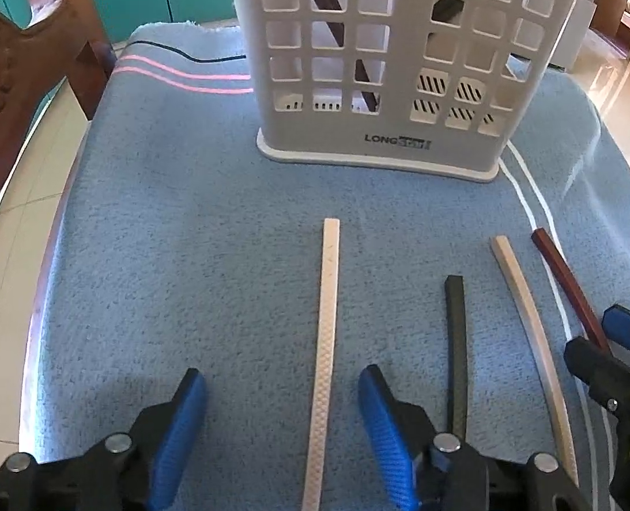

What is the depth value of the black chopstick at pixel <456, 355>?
Roughly 5.0 inches.
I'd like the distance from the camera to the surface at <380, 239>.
Roughly 6.2 inches.
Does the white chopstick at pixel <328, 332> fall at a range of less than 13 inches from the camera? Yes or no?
Yes.
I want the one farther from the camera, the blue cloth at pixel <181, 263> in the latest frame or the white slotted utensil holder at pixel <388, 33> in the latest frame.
The blue cloth.
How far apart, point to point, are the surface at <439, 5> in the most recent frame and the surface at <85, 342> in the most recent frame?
Roughly 7.4 inches.
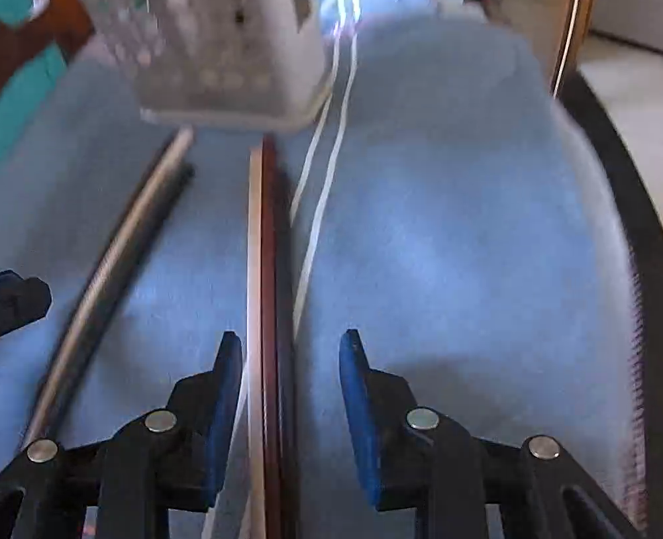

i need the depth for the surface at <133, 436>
Roughly 2.8 inches.
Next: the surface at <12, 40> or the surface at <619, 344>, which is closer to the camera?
The surface at <619, 344>.
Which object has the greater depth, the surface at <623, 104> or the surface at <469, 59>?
The surface at <623, 104>.
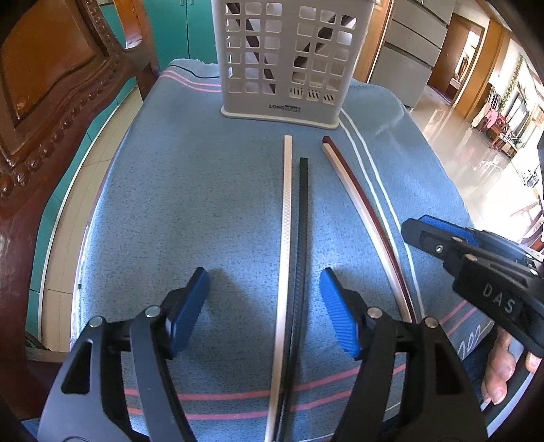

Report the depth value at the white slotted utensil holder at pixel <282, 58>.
Roughly 5.9 inches.
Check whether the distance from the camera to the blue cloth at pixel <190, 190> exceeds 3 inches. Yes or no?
Yes.
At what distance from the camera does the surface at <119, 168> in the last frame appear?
Roughly 5.4 inches.
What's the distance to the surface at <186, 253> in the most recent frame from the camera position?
Roughly 5.1 inches.
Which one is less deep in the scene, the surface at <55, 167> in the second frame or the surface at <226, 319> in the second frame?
The surface at <226, 319> in the second frame.
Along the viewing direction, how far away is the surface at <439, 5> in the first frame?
Roughly 4.2 inches.
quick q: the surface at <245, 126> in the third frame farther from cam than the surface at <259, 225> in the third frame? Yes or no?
Yes.
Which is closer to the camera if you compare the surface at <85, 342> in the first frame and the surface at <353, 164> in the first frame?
The surface at <85, 342> in the first frame.
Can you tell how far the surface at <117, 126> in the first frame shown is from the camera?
Roughly 6.2 inches.
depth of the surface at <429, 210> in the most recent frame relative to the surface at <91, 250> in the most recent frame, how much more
Roughly 2.0 inches.
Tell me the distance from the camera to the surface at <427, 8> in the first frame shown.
Roughly 4.1 inches.
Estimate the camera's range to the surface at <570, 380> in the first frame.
Roughly 4.8 inches.
